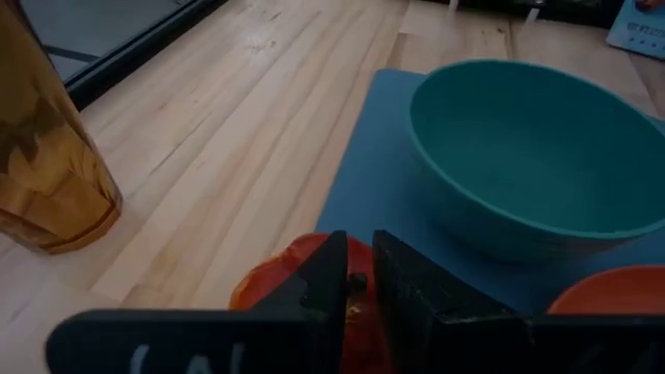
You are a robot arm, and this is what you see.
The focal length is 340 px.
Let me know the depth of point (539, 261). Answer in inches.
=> Roughly 7.0 inches.
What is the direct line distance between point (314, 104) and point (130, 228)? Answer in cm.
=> Somewhere around 18.8 centimeters.
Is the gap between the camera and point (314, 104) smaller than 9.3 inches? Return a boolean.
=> False
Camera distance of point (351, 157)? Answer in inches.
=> Its depth is about 10.8 inches.
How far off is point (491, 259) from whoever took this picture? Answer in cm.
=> That's 21.7 centimeters.
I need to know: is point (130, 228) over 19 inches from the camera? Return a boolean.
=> False
